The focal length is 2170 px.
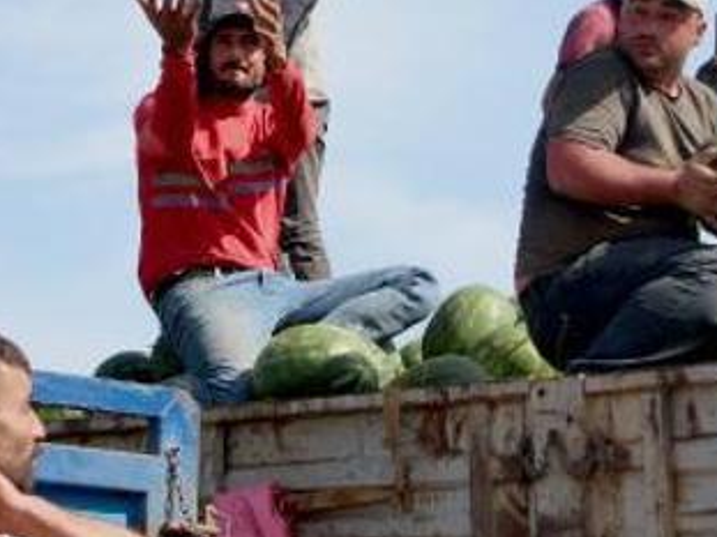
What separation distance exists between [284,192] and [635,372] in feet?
7.85

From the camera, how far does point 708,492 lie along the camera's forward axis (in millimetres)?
5877

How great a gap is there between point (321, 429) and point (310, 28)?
93.1 inches

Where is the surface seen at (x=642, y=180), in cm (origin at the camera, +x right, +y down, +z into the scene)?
(88, -27, 673)

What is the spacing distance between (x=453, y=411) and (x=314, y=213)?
2.23m

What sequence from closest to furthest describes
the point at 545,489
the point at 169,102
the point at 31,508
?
1. the point at 31,508
2. the point at 545,489
3. the point at 169,102

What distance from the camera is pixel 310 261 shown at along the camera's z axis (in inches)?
336

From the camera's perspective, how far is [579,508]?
6110mm

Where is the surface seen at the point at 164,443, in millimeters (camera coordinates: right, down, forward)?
(-400, 361, 4503)

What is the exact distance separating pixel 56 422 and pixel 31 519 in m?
3.89

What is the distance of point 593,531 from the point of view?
607cm

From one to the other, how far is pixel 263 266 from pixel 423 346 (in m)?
0.77

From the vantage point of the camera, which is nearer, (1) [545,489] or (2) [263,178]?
(1) [545,489]

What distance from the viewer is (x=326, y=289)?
799cm

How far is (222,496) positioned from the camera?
693 cm

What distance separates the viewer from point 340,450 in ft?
22.2

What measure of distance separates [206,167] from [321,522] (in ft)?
5.06

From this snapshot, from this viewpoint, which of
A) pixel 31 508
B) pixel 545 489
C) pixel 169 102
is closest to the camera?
pixel 31 508

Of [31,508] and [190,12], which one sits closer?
[31,508]

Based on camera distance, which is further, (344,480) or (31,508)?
(344,480)

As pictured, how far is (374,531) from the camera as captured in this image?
663 cm

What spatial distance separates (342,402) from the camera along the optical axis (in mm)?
6757

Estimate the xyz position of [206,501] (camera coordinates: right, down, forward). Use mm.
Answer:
(-486, 742, 6982)
